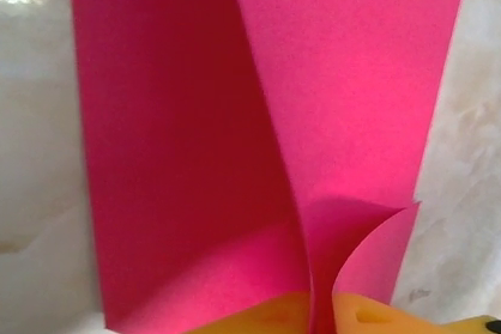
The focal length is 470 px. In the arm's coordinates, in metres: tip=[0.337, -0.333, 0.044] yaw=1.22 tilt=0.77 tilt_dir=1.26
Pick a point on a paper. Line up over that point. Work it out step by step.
Paper: pixel (260, 71)
Where the gripper would land: (253, 258)
Error right in the image ≈ 0.007 m
Error up in the image ≈ 0.043 m
Image right, in the arm's axes = (cos(yaw), sin(yaw)) = (cos(1.22), sin(1.22)) = (0.344, 0.939)
Image up, in the arm's axes = (-sin(yaw), cos(yaw)) = (-0.939, 0.344)
Move = error right · image right + error up · image up = 0.007 · (0.344, 0.939) + 0.043 · (-0.939, 0.344) = (-0.038, 0.021) m
New position = tip + move = (0.337, -0.333) + (-0.038, 0.021) = (0.299, -0.312) m
Distance to move = √((-0.038)² + 0.021²) = 0.043 m
Lined up already (within 0.02 m)? 0.043 ≥ 0.02, so no
